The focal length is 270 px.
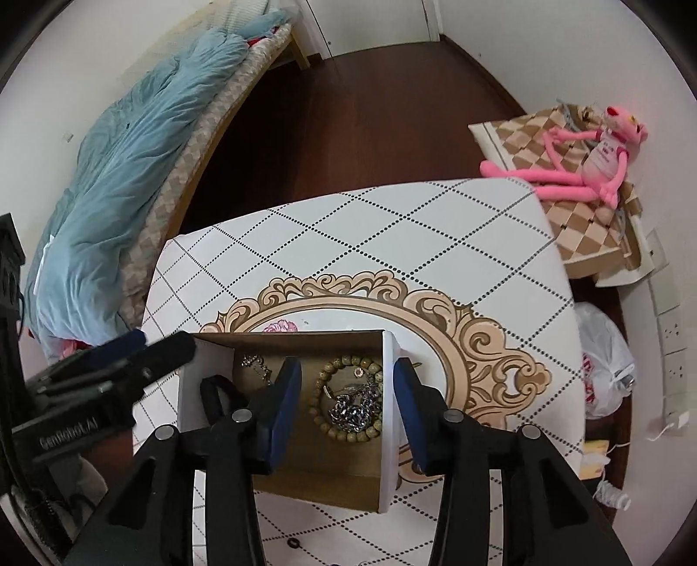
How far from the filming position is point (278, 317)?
0.876 ft

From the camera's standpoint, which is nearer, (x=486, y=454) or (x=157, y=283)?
(x=486, y=454)

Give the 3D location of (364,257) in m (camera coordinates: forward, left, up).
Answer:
(0.263, -0.018, 0.038)

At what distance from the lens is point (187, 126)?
0.525 metres

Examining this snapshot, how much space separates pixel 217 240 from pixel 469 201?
1.060 feet

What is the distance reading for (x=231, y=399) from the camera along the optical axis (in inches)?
8.39

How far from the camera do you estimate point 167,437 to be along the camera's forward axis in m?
0.063

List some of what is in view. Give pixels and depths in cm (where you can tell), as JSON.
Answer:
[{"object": "black band", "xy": [211, 396]}, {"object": "tangled silver chain", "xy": [353, 409]}, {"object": "white diamond-patterned table", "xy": [435, 243], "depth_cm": 24.6}, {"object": "tan wooden bead bracelet", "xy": [324, 383]}]

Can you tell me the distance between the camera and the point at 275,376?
0.244m

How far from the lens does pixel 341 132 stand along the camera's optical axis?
102.0cm

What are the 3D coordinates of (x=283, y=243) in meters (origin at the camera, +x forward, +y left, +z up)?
(0.299, 0.073, 0.060)

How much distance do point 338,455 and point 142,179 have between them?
615 millimetres

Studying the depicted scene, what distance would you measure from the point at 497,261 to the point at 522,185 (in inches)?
4.36

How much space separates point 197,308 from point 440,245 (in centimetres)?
29.4

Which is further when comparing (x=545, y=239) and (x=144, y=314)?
(x=144, y=314)

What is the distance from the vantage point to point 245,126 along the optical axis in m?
1.307

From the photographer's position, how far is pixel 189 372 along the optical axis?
20.0 centimetres

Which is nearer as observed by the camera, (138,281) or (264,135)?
(138,281)
